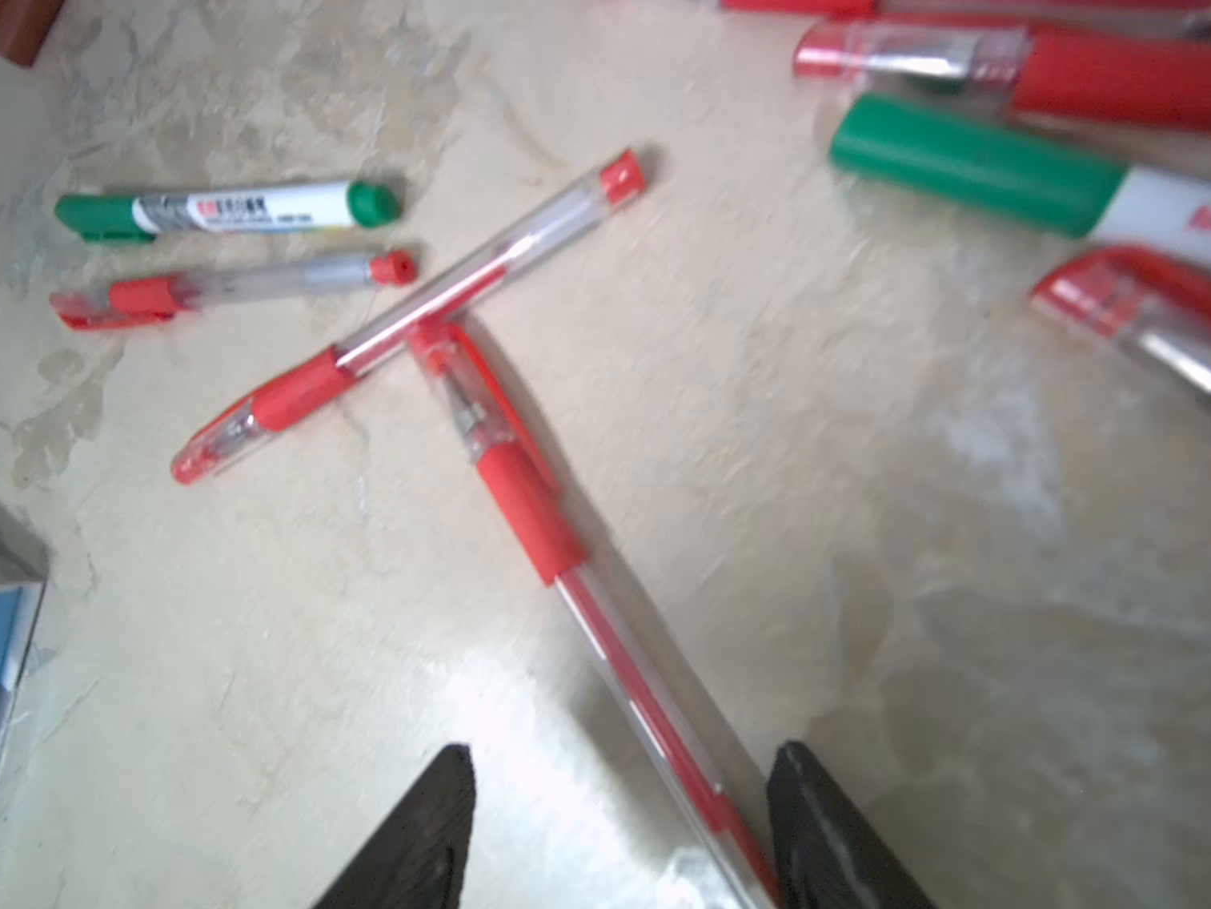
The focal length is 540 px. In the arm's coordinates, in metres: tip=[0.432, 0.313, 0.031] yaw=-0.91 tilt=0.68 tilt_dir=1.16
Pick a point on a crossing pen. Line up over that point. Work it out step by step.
Crossing pen: at (527, 234)
Spot straight below the gripper: (642, 752)
Error right in the image ≈ -0.023 m
Error up in the image ≈ 0.103 m
Image right, in the arm's axes = (cos(yaw), sin(yaw)) = (cos(-0.91), sin(-0.91)) = (0.614, -0.790)
Image up, in the arm's axes = (-sin(yaw), cos(yaw)) = (0.790, 0.614)
Move = error right * image right + error up * image up = -0.023 * (0.614, -0.790) + 0.103 * (0.790, 0.614) = (0.067, 0.081) m
Goal = tip + move = (0.432, 0.313) + (0.067, 0.081) = (0.499, 0.394) m
Distance to move = sqrt(0.067^2 + 0.081^2) = 0.105 m
Lined up already (within 0.02 m)? 0.105 >= 0.02, so no
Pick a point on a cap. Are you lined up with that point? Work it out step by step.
Cap: at (459, 391)
Spot straight below the gripper: (642, 752)
Error right in the image ≈ -0.041 m
Error up in the image ≈ 0.071 m
Image right, in the arm's axes = (cos(yaw), sin(yaw)) = (cos(-0.91), sin(-0.91)) = (0.614, -0.790)
Image up, in the arm's axes = (-sin(yaw), cos(yaw)) = (0.790, 0.614)
Move = error right * image right + error up * image up = -0.041 * (0.614, -0.790) + 0.071 * (0.790, 0.614) = (0.031, 0.076) m
Goal = tip + move = (0.432, 0.313) + (0.031, 0.076) = (0.463, 0.389) m
Distance to move = sqrt(0.031^2 + 0.076^2) = 0.082 m
Lined up (within 0.02 m)? 0.082 >= 0.02, so no
